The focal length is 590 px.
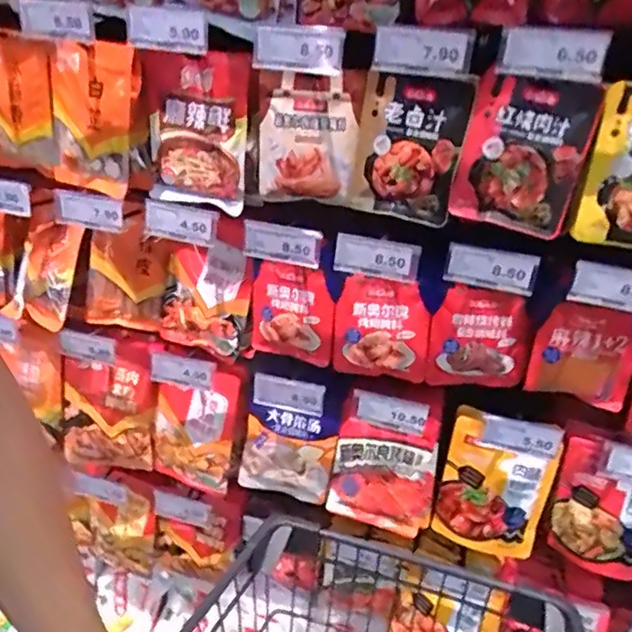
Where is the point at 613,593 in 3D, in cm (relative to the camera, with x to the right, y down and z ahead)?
(46.5, 43.4, 91.7)

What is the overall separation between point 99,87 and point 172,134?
0.11 m

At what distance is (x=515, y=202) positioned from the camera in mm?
712

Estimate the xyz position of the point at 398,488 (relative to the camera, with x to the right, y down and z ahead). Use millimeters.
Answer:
(121, 253, 861)

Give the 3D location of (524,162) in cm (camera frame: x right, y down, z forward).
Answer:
(24.5, -18.0, 68.9)

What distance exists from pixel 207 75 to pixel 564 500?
2.577 feet

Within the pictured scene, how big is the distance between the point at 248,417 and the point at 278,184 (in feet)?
1.20

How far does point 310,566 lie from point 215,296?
0.53 m

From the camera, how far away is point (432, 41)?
62.6cm

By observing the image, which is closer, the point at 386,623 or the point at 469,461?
the point at 469,461

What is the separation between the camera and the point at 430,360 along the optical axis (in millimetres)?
804

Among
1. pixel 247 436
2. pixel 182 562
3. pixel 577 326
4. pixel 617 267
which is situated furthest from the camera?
pixel 182 562

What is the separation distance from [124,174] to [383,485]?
582 mm

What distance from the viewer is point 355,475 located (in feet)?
2.89

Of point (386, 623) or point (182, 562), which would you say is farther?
point (182, 562)

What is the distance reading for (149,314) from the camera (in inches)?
37.31

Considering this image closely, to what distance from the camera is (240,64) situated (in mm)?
757

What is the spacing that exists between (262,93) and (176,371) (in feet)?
1.33

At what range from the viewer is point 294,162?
760mm

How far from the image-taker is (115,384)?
0.96m

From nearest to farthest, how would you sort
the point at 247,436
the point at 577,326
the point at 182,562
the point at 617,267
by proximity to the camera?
the point at 617,267
the point at 577,326
the point at 247,436
the point at 182,562

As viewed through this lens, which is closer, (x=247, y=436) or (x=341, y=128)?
(x=341, y=128)

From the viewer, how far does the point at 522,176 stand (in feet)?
2.27
